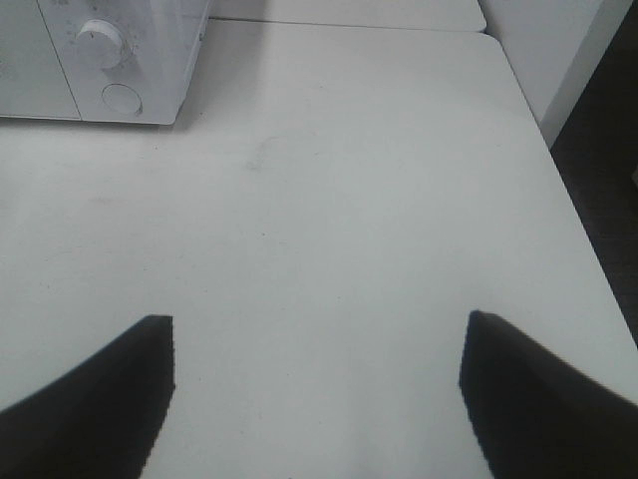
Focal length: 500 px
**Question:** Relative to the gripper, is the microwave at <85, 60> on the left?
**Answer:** Yes.

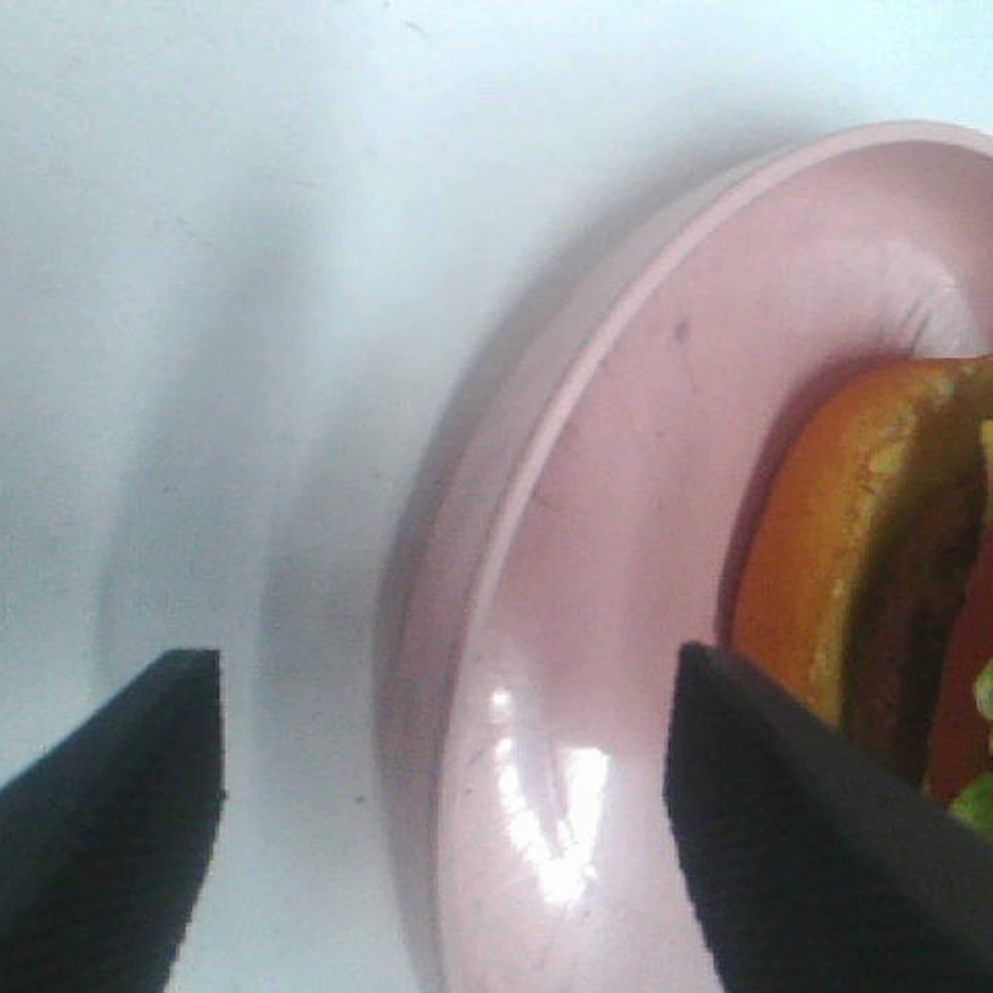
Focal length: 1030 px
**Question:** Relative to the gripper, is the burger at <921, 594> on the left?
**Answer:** No.

